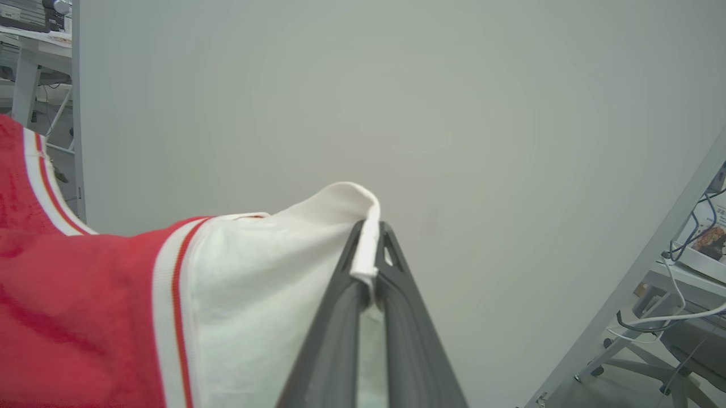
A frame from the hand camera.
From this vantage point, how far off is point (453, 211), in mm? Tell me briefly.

Point (453, 211) appears at a camera distance of 492 millimetres.

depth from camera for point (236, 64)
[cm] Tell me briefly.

Measured from the camera, point (236, 64) is 49.9 centimetres away.

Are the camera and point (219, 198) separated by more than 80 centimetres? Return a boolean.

False

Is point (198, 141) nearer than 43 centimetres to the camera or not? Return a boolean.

False

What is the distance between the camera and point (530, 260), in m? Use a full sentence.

From where the picture was taken, point (530, 260) is about 0.483 metres away.

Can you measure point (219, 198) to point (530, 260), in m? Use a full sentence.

Measured in 3D, the distance from point (219, 198) to point (530, 260) is 0.620 metres.

